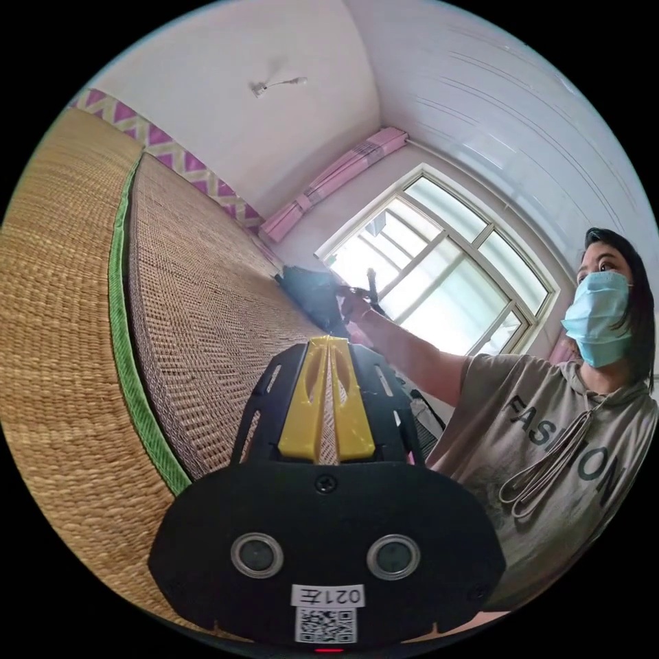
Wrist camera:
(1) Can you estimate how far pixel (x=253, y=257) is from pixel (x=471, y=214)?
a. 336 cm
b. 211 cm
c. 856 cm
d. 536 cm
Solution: a
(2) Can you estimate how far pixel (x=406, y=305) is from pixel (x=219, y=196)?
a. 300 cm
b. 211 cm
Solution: a
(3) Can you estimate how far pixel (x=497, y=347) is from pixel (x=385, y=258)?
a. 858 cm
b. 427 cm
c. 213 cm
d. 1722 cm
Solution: c
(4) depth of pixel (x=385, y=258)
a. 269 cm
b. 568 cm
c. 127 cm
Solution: a
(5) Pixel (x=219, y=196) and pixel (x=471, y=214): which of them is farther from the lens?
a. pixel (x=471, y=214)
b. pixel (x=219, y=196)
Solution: a
